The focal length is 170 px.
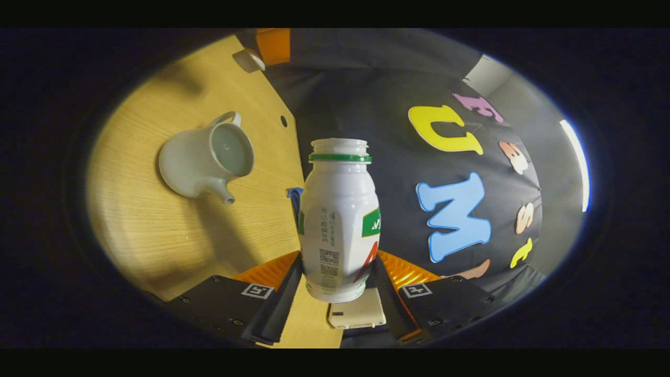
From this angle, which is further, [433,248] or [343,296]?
[433,248]

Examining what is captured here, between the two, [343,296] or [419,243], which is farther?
[419,243]

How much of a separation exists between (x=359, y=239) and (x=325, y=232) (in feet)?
0.069

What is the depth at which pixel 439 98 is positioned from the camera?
0.496m

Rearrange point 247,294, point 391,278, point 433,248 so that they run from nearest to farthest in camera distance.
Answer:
point 247,294
point 391,278
point 433,248

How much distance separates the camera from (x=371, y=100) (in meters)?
0.562

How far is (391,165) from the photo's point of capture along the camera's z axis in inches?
21.09

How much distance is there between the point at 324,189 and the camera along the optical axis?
0.320 ft

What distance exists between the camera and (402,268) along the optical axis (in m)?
0.105

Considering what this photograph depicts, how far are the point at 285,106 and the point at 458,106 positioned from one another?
76.2 centimetres

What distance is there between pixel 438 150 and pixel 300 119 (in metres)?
0.558

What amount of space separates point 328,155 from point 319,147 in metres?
0.010

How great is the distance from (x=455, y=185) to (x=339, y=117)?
515 mm

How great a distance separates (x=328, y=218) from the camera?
0.321 ft

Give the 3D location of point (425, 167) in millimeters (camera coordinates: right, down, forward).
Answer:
(317, -142, 509)

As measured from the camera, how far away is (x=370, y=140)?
56.8cm

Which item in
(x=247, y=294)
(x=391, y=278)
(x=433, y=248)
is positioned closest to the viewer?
(x=247, y=294)

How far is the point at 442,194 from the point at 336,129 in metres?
0.463

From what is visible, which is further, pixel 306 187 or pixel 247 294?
pixel 306 187

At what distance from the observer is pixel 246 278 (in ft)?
0.301

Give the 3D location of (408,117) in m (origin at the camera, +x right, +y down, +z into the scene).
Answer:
(0.298, -0.383, 0.540)

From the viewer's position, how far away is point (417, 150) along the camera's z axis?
524 millimetres

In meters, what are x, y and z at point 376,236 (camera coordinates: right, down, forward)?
(0.031, 0.024, 0.113)
